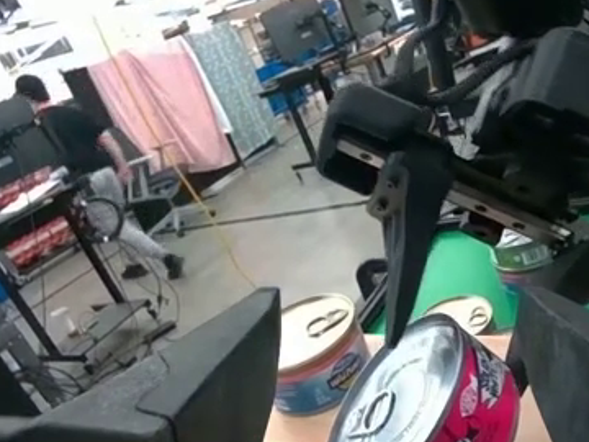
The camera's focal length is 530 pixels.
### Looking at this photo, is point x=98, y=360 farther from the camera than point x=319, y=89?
No.

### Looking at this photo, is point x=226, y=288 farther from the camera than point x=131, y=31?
No.

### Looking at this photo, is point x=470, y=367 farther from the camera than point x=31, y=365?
No.

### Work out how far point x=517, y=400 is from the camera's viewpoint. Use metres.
0.21

